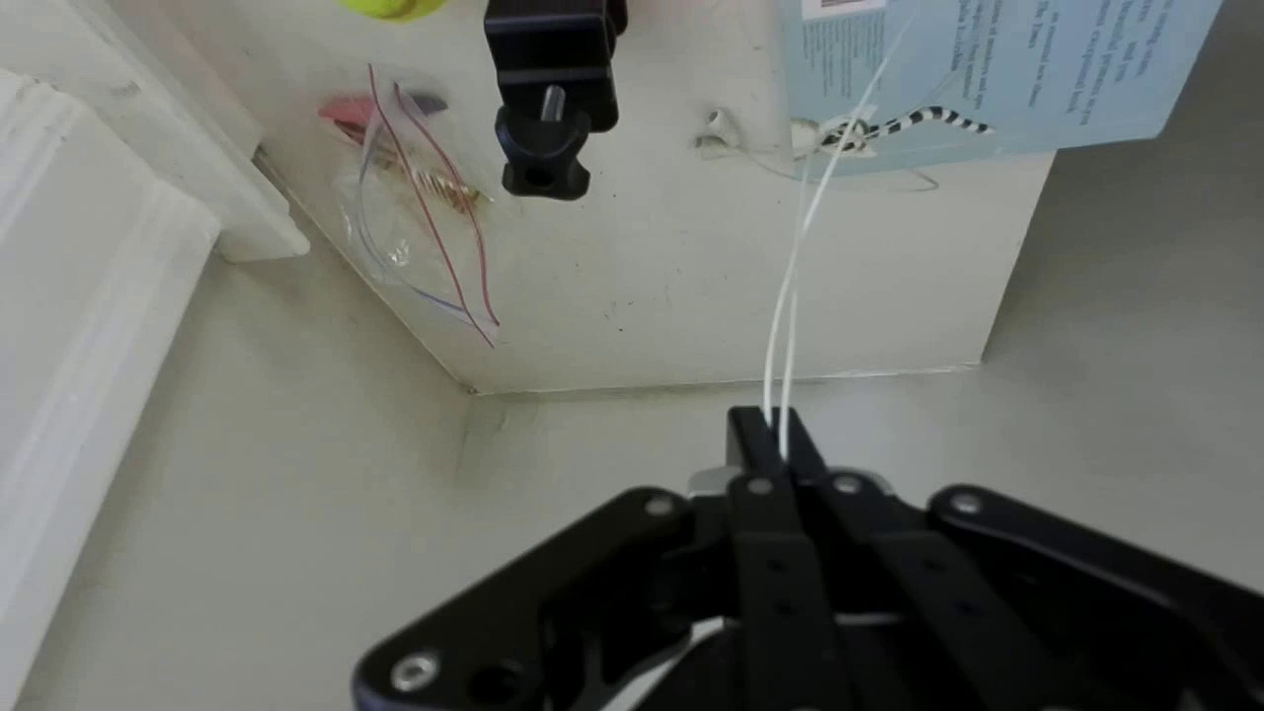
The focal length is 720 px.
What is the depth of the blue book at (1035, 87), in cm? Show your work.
True size ≈ 18.7 cm
Opposite edges: (788, 87), (1181, 87)
Apparent size = 1181 − 788 = 393 px
Distance = focal length × true size / apparent size = 720 × 18.7 / 393 = 34.3 cm
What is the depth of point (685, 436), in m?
0.64
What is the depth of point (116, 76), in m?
0.31
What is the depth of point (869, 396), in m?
0.62
